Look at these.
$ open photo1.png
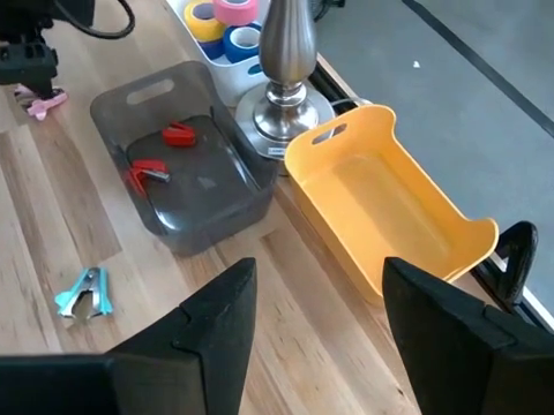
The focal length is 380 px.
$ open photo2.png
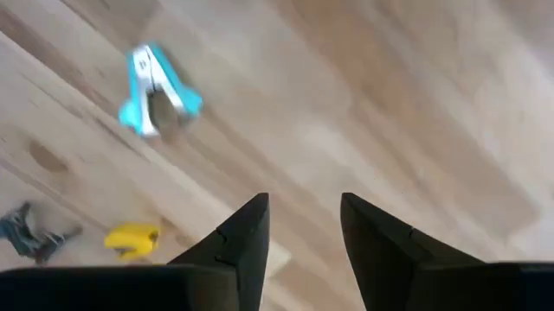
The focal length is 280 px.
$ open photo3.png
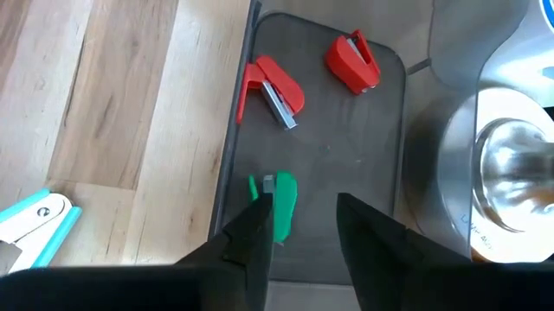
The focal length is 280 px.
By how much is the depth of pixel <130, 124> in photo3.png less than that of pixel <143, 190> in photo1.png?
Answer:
283 mm
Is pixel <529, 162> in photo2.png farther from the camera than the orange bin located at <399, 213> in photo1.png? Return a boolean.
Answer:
false
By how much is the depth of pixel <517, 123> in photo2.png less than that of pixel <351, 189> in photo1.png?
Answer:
257 mm
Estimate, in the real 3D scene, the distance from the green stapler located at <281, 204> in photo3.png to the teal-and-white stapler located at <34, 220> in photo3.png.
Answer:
118 mm
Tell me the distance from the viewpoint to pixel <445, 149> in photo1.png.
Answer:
1511 mm
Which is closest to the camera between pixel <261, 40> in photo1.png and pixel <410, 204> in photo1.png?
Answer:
pixel <261, 40> in photo1.png
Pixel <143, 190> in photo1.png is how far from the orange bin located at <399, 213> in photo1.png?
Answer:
301 mm
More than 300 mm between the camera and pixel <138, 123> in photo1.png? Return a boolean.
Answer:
true
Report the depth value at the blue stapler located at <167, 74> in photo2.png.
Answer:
181 mm
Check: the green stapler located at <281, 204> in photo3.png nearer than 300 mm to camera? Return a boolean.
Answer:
true
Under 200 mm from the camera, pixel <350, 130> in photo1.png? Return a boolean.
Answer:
false
